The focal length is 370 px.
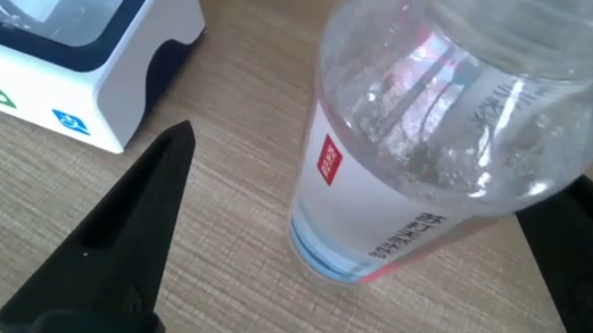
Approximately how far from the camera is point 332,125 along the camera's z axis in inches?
3.69

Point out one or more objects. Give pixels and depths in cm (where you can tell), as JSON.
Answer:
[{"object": "bottle", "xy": [445, 141]}, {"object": "scanner", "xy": [59, 25], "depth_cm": 20.0}]

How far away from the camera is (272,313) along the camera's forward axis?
0.654 ft

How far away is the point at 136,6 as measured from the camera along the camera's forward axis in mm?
210

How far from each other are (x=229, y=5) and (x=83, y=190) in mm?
167

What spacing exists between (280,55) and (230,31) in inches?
1.66

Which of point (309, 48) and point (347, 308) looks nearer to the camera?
point (347, 308)

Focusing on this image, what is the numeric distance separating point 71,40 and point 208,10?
106 mm

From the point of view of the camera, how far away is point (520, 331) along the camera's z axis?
8.17 inches

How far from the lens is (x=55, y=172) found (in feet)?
0.70

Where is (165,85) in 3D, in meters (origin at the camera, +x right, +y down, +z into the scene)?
(-0.086, -0.054, 0.244)

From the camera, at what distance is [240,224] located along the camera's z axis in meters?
0.22

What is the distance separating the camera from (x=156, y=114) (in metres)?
0.24

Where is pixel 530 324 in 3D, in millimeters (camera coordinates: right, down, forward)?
(135, 91, 210)

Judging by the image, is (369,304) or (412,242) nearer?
(412,242)

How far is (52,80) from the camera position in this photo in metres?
0.19

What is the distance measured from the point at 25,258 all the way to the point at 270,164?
0.14m

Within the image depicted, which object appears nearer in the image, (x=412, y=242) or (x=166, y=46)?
(x=412, y=242)
